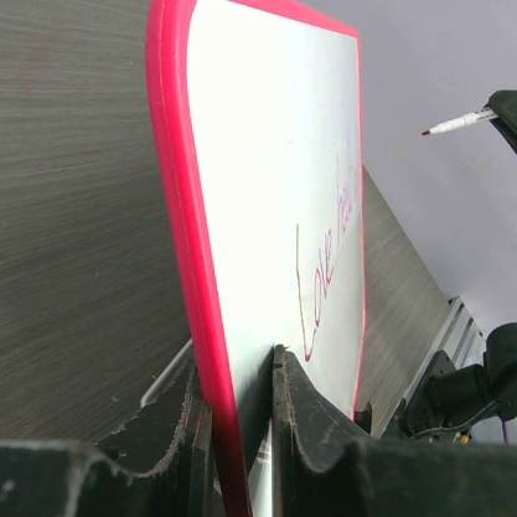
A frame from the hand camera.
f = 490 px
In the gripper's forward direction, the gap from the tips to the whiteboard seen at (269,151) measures 4.1cm.
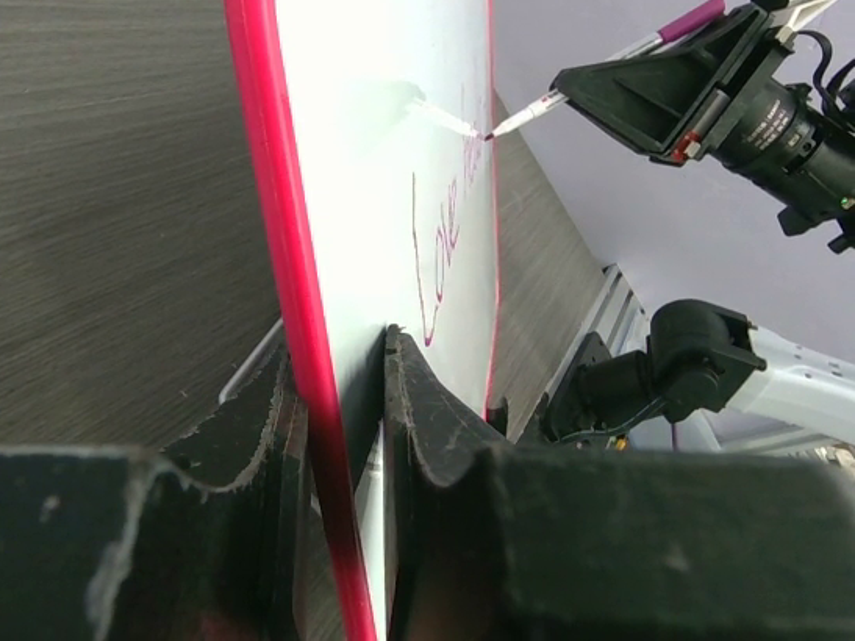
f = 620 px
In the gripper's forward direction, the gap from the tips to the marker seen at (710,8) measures 29.3cm.
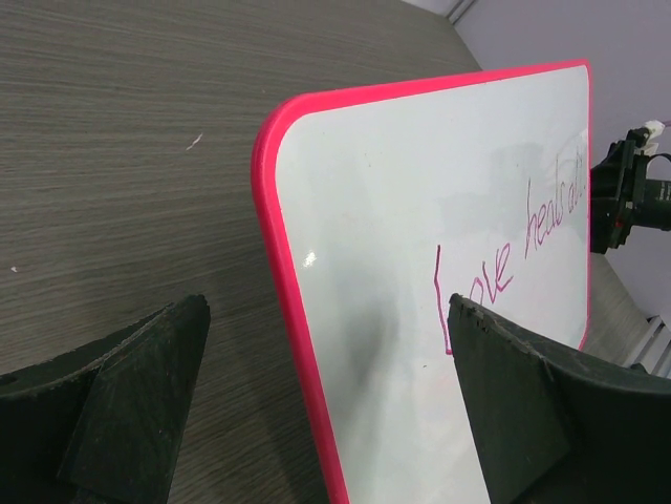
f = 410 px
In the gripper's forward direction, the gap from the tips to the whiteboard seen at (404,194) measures 4.2cm.
